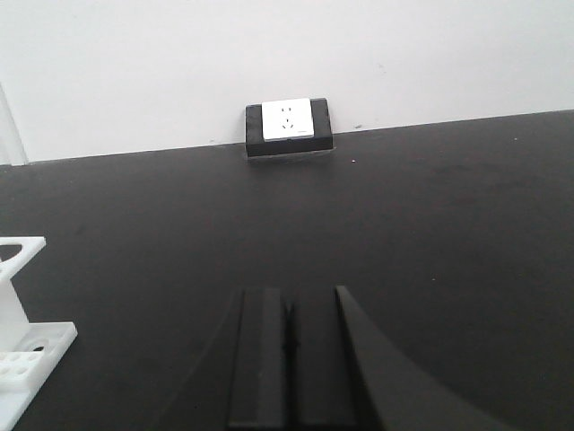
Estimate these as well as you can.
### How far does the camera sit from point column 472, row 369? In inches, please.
12.0 in.

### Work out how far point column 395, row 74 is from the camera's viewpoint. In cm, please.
78.4 cm.

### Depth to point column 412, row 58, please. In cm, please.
77.2 cm.

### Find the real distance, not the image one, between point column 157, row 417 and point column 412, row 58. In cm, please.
68.9 cm.

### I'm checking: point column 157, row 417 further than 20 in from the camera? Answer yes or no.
No.

